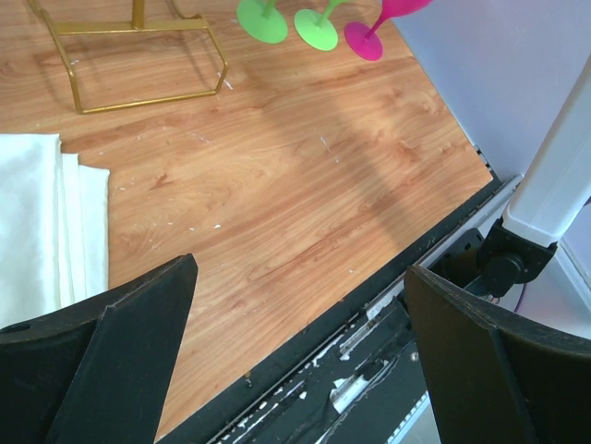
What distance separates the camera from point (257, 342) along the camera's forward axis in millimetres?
351

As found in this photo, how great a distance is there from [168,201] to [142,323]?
0.899 ft

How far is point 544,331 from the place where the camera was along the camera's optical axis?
0.082 m

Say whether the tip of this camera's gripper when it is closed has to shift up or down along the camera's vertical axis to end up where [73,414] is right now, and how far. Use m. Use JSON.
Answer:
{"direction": "down", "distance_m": 0.020}

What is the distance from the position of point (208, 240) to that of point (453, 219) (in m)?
0.381

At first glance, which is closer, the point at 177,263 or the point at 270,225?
the point at 177,263

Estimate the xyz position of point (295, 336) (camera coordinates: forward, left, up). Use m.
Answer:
(0.377, 0.005, -0.116)

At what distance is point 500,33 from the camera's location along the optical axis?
1.944ft

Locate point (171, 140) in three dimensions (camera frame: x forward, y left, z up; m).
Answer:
(0.379, 0.137, 0.090)

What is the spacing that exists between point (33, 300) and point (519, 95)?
2.384ft

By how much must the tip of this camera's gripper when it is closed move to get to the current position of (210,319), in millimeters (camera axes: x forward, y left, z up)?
(189, 85, -70)

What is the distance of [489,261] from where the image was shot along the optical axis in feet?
1.294

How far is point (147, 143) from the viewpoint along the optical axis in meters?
0.366

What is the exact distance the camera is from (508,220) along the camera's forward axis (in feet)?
1.207

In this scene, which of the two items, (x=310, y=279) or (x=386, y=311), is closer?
(x=310, y=279)

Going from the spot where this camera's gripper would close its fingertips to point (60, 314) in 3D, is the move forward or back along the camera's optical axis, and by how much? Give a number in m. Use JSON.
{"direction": "back", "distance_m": 0.064}

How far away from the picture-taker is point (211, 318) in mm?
339

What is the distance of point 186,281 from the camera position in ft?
0.458

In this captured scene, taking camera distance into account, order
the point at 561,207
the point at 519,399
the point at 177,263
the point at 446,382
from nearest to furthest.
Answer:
1. the point at 519,399
2. the point at 446,382
3. the point at 177,263
4. the point at 561,207

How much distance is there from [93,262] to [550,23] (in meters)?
0.690

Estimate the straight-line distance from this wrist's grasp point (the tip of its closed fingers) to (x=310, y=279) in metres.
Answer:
0.254

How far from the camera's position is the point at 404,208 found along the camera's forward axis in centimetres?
50.2

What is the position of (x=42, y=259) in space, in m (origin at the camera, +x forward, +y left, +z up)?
(0.273, 0.198, -0.026)

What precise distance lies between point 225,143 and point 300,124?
0.361 feet

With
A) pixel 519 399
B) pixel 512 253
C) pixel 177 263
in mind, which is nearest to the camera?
pixel 519 399

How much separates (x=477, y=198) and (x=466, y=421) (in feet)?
1.891
